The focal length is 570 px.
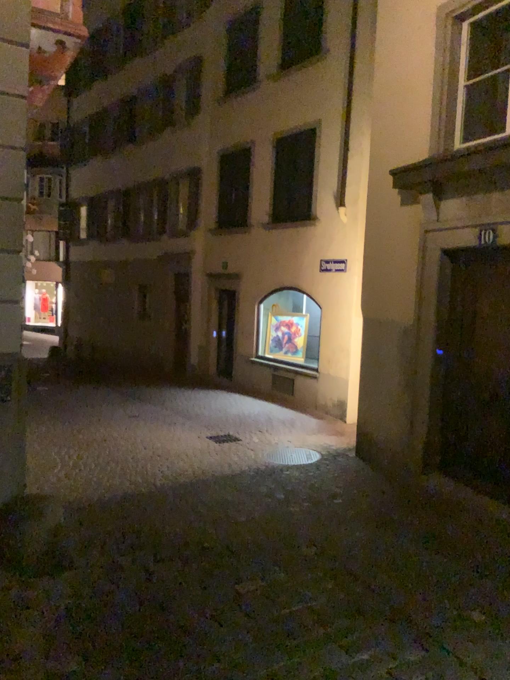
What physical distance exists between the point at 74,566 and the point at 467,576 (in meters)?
2.51

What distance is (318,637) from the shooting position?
288cm

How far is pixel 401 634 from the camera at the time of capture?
2934mm

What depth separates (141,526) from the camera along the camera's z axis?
4.37 meters

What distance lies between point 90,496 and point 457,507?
3.15m

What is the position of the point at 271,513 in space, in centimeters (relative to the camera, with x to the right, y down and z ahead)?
(14, 148, 468)

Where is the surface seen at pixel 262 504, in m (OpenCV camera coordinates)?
(0.08, 1.47, 4.86)

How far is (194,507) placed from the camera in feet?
15.7

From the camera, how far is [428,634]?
2.94 metres

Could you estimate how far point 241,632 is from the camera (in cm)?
290

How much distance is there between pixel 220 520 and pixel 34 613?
68.3 inches

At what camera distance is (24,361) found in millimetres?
3676

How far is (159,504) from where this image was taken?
4.81m

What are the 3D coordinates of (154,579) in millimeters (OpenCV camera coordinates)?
(-615, 1519, 3500)

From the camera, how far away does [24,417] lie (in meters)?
3.63
